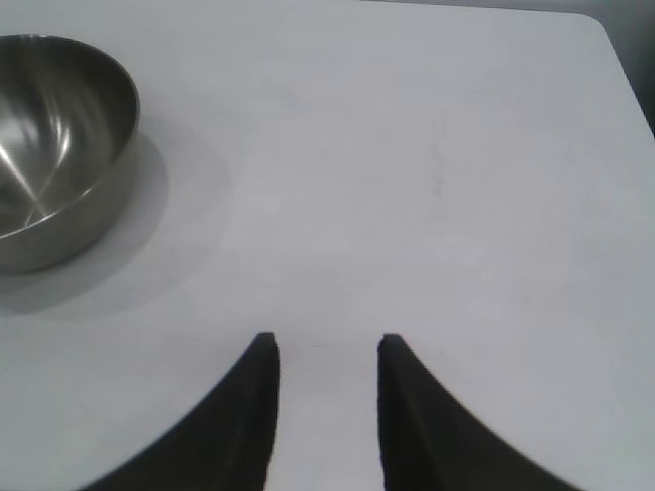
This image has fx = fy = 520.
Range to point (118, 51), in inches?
Roughly 21.5 in from the viewpoint.
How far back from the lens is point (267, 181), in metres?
Roughly 0.441 m.
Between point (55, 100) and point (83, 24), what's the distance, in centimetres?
About 16.7 cm apart.
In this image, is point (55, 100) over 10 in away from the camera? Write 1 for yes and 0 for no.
1
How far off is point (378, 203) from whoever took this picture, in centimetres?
Roughly 42.8 cm.
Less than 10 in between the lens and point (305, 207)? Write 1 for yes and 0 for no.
0
